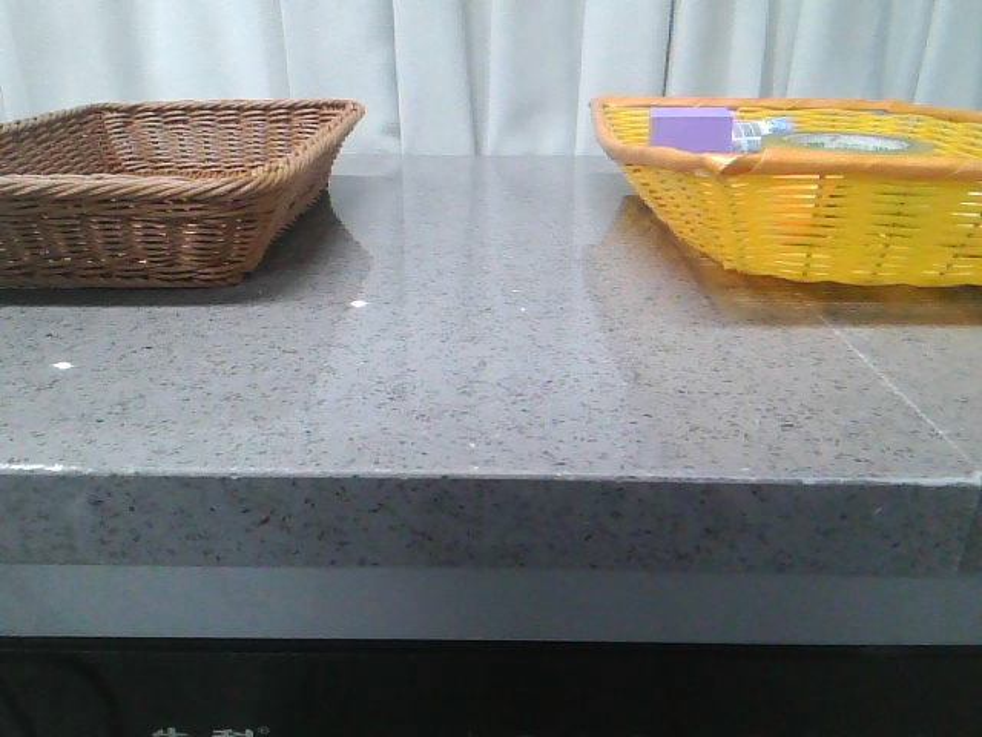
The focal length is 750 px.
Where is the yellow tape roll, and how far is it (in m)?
(826, 142), 0.574 m
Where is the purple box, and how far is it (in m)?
(694, 128), 0.568 m
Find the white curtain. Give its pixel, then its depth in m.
(428, 77), 0.797 m
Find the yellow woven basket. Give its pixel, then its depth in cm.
(913, 215), 34.0 cm
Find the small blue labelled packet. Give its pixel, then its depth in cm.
(744, 137), 64.0 cm
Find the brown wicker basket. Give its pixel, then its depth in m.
(106, 192), 0.359 m
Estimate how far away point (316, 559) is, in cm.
26.4
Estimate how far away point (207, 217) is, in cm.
37.2
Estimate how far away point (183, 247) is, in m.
0.391
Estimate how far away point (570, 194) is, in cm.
86.9
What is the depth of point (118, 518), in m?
0.259
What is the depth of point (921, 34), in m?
0.801
